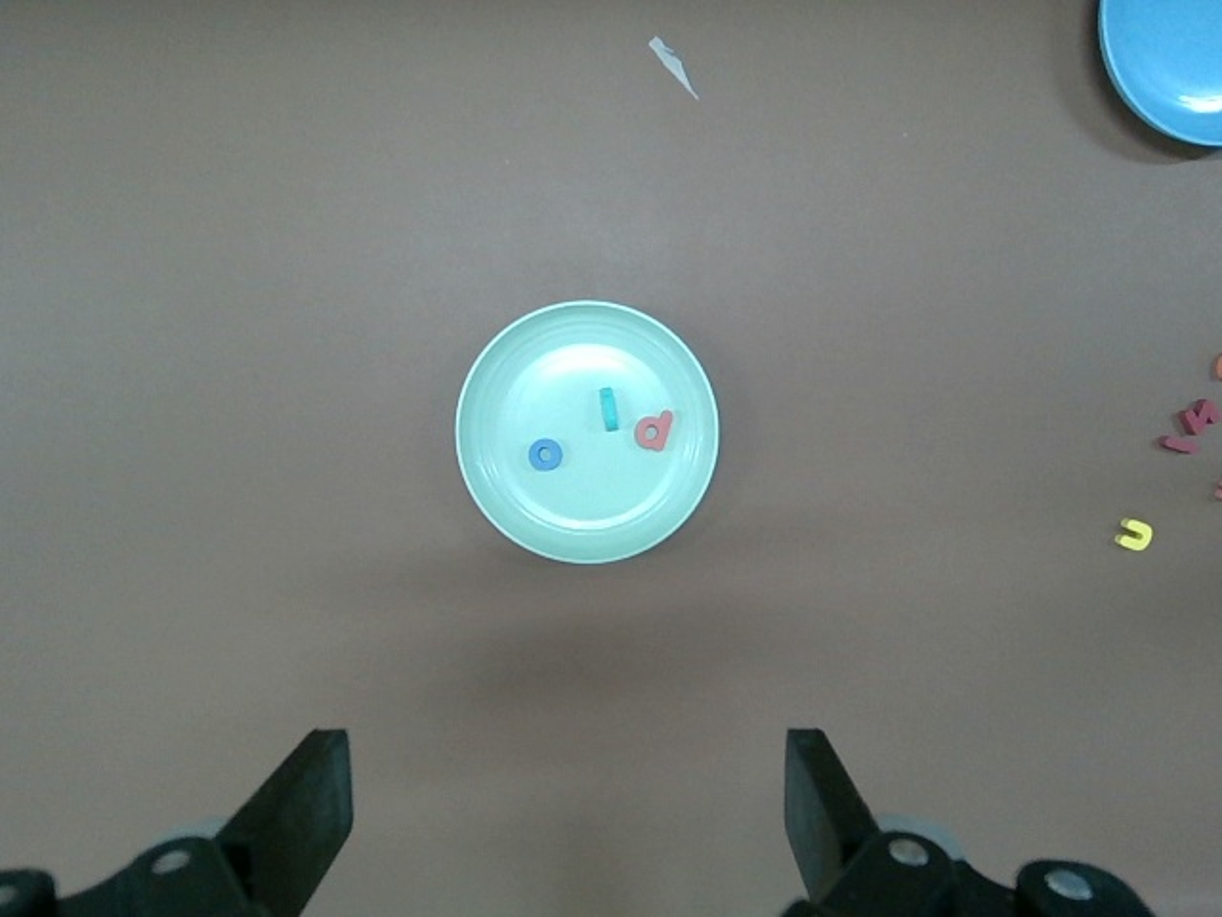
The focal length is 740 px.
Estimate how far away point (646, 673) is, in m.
0.606
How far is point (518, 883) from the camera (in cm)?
62.5
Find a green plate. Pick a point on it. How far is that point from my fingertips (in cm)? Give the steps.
Where the fingertips would meet: pixel (570, 746), depth ~ 16.4 cm
Green plate: pixel (575, 467), depth ~ 57.8 cm
Forward = object depth - fingertip depth = 57.8 - 16.4 = 41.4 cm
Right of the fingertips ~ -2.2 cm
Down from the fingertips ~ -6.2 cm
Distance = sqrt(forward**2 + right**2 + down**2) = sqrt(41.4**2 + (-2.2)**2 + (-6.2)**2) = 41.9 cm
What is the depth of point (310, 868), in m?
0.131
